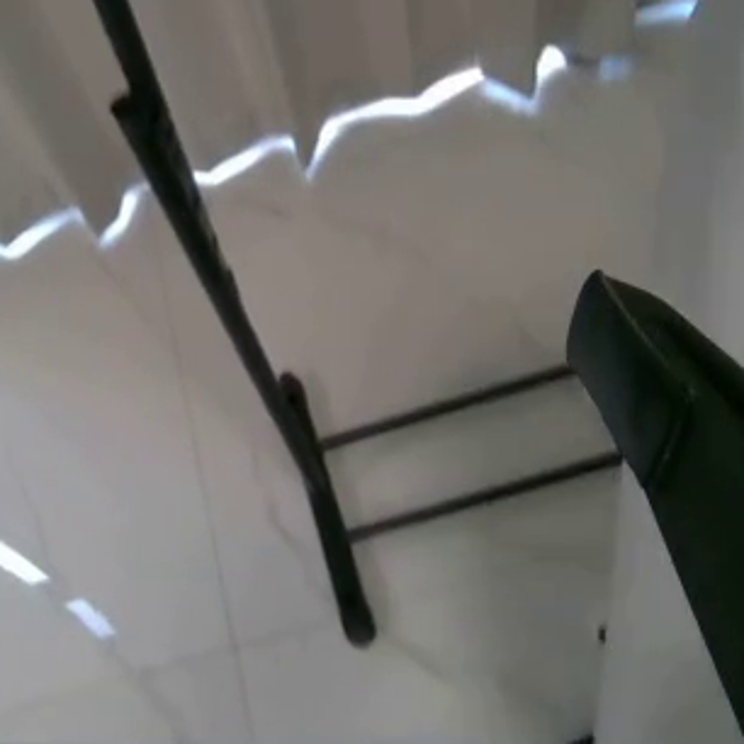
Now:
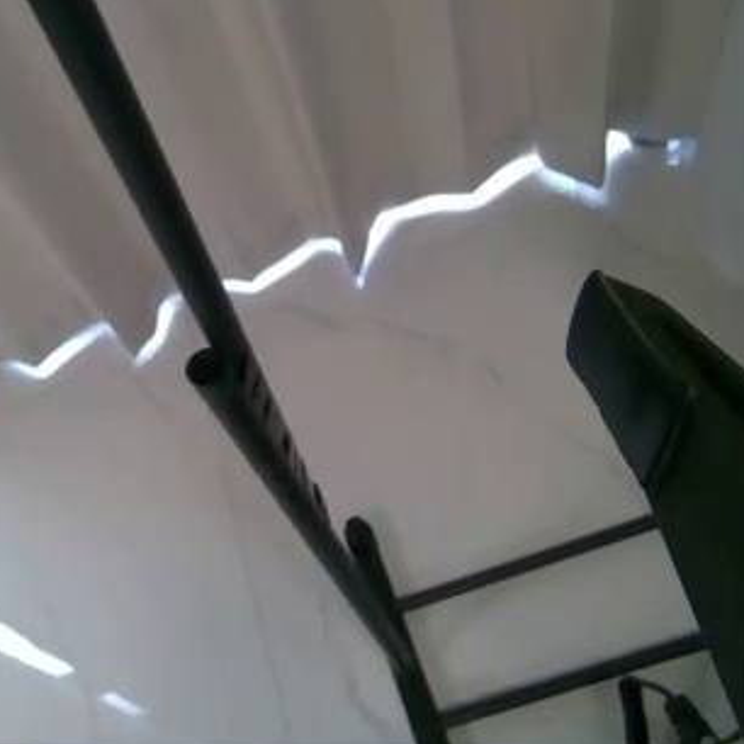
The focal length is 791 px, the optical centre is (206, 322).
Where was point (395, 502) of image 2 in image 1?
[326, 363]
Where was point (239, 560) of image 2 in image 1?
[183, 411]
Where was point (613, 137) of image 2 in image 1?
[549, 54]
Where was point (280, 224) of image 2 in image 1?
[239, 120]
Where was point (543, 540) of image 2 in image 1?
[451, 394]
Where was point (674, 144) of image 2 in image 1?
[608, 63]
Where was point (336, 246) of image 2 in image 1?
[289, 143]
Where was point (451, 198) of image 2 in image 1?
[397, 103]
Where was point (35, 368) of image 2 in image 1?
[6, 247]
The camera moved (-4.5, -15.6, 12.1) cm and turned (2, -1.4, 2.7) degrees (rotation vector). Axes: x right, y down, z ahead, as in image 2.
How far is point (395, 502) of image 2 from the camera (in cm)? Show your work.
Match in image 1: (326, 363)
Lens distortion: small
Corrected for the turn = (326, 363) rotated by (-2, 1.4, -2.7) degrees = (349, 385)
Shift in y = 385 - 502 = -117 px
Pixels from centre = 385 - 322 = 63 px
Depth = (focal length * move down - pixels from centre * move ahead) / shift = (791 * (-15.6) - 63 * 12.1) / (-117) = (-12339.6 - 762.3) / (-117) = -13101.9 / (-117) = 112.0 cm
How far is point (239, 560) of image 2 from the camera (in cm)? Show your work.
Match in image 1: (183, 411)
Lens distortion: small
Corrected for the turn = (183, 411) rotated by (-2, 1.4, -2.7) degrees = (207, 440)
Shift in y = 440 - 560 = -120 px
Pixels from centre = 440 - 322 = 118 px
Depth = (focal length * move down - pixels from centre * move ahead) / shift = (791 * (-15.6) - 118 * 12.1) / (-120) = (-12339.6 - 1427.8) / (-120) = -13767.4 / (-120) = 114.7 cm
